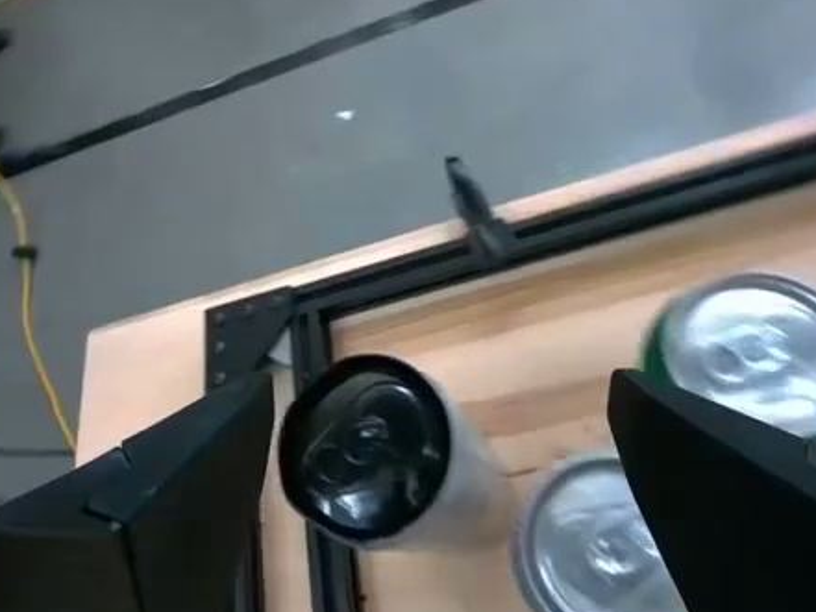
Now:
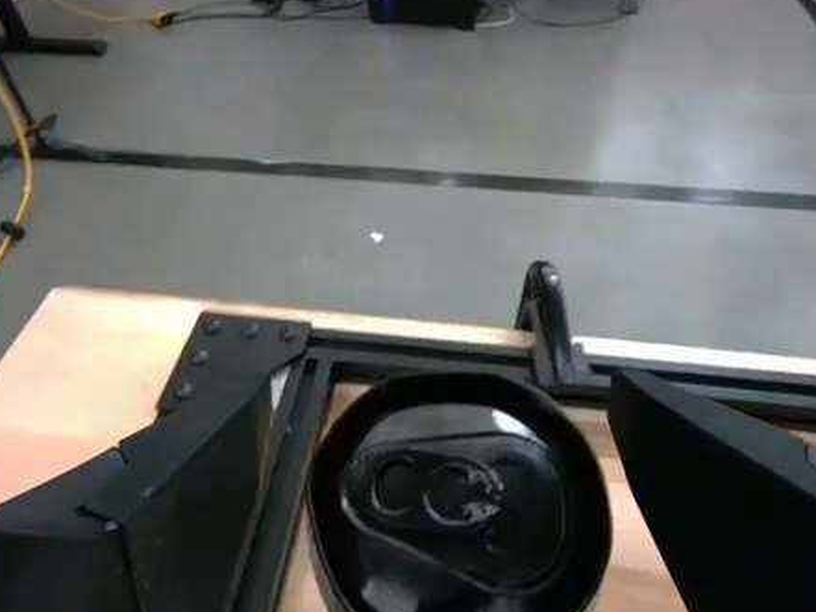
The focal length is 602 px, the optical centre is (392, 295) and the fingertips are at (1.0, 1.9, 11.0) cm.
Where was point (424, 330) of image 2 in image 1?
[383, 251]
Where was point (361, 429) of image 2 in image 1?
[302, 428]
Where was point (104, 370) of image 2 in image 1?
[157, 386]
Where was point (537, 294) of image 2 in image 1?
[458, 189]
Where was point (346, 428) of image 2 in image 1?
[292, 428]
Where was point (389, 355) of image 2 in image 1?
[359, 287]
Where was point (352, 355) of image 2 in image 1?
[331, 299]
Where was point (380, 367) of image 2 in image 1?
[355, 299]
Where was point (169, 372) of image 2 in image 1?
[203, 368]
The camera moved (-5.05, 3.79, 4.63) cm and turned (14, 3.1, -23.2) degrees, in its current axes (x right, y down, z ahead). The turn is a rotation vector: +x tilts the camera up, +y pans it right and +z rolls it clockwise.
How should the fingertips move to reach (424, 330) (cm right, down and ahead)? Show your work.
In image 1: (383, 251)
Lens distortion: small
With the camera's turn undone = (383, 251) rotated by (-14, -3.1, 23.2) degrees = (339, 389)
Parallax in x = 339 - 424 = -85 px
Pixels from centre = 339 - 392 = -53 px
Depth = (focal length * move right - pixels from centre * move ahead) / parallax = (602 * (-5.05) - (-53) * 4.63) / (-85) = (-3040.1 - (-245.39)) / (-85) = -2794.71 / (-85) = 32.9 cm
Right of the camera = (x - centre x) * depth / focal length = (424 - 392) * 32.9 / 602 = 1.7 cm
Down from the camera = (y - centre y) * depth / focal length = (330 - 295) * 32.9 / 602 = 1.9 cm
Offset = (right, down, depth) - fingertips = (1.7, 1.9, 32.9) - (1.0, 1.9, 11.0) = (0.7, 0.0, 21.9) cm
Between the fingers? no
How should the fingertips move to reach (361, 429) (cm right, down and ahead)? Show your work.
In image 1: (302, 428)
Lens distortion: small
With the camera's turn undone = (302, 428) rotated by (-14, -3.1, 23.2) degrees = (180, 533)
Parallax in x = 180 - 361 = -181 px
Pixels from centre = 180 - 392 = -212 px
Depth = (focal length * move right - pixels from centre * move ahead) / parallax = (602 * (-5.05) - (-212) * 4.63) / (-181) = (-3040.1 - (-981.56)) / (-181) = -2058.54 / (-181) = 11.4 cm
Right of the camera = (x - centre x) * depth / focal length = (361 - 392) * 11.4 / 602 = -0.6 cm
Down from the camera = (y - centre y) * depth / focal length = (429 - 295) * 11.4 / 602 = 2.5 cm
Offset = (right, down, depth) - fingertips = (-0.6, 2.5, 11.4) - (1.0, 1.9, 11.0) = (-1.6, 0.6, 0.4) cm
Between the fingers? yes
